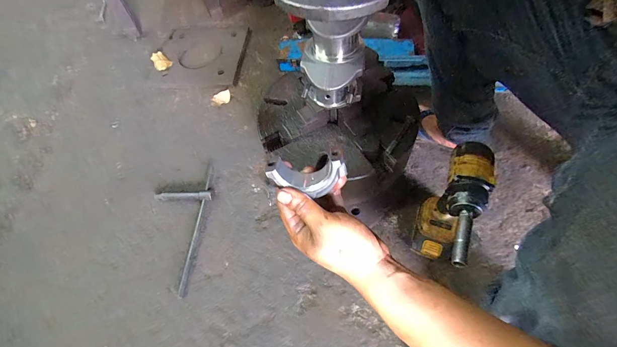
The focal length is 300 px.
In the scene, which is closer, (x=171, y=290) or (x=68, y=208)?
(x=171, y=290)

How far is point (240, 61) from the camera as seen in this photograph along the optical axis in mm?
998

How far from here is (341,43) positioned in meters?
0.412

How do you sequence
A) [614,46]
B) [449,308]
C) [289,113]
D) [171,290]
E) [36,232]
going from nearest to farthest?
[449,308] → [614,46] → [289,113] → [171,290] → [36,232]

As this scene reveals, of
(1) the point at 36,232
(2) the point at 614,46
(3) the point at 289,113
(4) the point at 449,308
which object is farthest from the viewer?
(1) the point at 36,232

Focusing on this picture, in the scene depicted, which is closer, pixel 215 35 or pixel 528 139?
pixel 528 139

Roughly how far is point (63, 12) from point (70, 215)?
1.074 metres

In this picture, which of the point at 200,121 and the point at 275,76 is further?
the point at 275,76

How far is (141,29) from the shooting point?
1112 mm

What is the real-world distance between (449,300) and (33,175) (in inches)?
41.91

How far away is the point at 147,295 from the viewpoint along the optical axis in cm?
63.7

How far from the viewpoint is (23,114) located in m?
0.939

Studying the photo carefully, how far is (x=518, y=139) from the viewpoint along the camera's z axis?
2.471 ft

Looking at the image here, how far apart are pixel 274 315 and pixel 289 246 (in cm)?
14.3

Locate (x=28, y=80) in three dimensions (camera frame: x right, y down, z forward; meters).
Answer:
(-0.949, -0.315, 1.012)

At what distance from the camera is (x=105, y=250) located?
706mm

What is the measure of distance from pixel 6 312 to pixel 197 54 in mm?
849

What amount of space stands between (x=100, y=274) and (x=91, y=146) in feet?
1.283

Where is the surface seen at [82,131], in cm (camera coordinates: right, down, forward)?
(-67.3, -12.5, 88.9)

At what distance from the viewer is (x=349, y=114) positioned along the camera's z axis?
0.534m

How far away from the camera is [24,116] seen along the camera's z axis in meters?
0.929

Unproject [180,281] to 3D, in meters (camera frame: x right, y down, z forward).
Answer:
(-0.274, 0.232, 0.640)

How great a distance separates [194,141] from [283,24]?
0.602 meters
